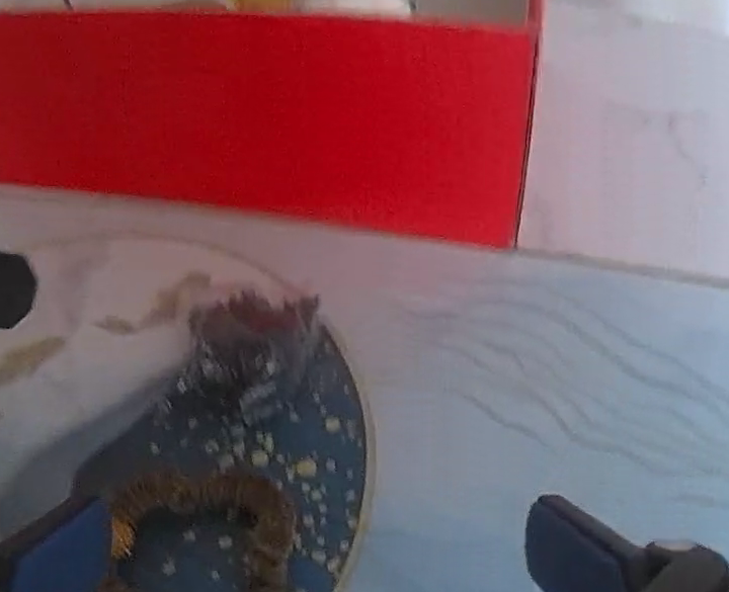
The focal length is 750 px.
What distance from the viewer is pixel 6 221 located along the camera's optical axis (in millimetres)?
357

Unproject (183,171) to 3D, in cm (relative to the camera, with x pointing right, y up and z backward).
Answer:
(-8.3, 5.8, -33.8)

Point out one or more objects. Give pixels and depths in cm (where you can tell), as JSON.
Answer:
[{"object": "printed mat", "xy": [644, 409], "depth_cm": 26.6}, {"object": "counter", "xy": [695, 368], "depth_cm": 27.8}, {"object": "gold tinsel ring", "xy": [193, 576]}]

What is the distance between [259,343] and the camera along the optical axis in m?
0.265

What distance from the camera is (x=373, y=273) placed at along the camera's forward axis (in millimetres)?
320

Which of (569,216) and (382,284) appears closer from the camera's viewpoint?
(382,284)

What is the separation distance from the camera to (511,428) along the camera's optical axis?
262mm

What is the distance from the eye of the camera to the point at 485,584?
220 mm

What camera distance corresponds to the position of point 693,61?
0.460 m

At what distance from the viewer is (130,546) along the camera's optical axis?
0.741 ft

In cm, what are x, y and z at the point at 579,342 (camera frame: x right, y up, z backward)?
(8.5, -1.8, -28.9)

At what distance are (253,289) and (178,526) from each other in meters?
0.113

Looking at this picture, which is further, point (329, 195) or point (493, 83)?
point (329, 195)

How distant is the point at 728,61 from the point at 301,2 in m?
0.299

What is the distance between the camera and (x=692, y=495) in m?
0.238

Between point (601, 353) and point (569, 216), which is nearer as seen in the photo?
point (601, 353)

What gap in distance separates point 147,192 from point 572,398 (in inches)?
8.67

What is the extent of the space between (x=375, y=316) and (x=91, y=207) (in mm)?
161
